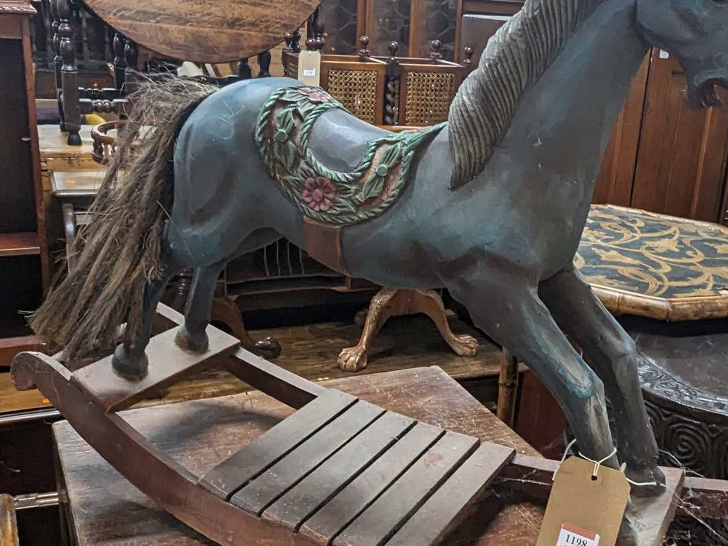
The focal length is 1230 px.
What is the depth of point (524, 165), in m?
0.938
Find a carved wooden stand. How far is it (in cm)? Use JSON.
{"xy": [410, 507], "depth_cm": 106.9}
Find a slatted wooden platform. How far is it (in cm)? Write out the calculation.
Position in the image: (360, 476)
Edge pixels: (205, 474), (489, 481)
Size in pixels = sqrt((489 - 205)^2 + (481 - 474)^2) = 284 px
Physical size: about 25.8 cm
Depth = focal length * physical size / size in pixels = 1230 * 25.8 / 284 = 111.7 cm
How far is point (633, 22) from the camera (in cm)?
90.0
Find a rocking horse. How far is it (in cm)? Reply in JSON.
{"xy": [428, 235], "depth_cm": 97.1}
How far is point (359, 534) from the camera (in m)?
1.030
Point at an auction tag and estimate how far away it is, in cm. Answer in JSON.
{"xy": [578, 539], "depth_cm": 96.1}
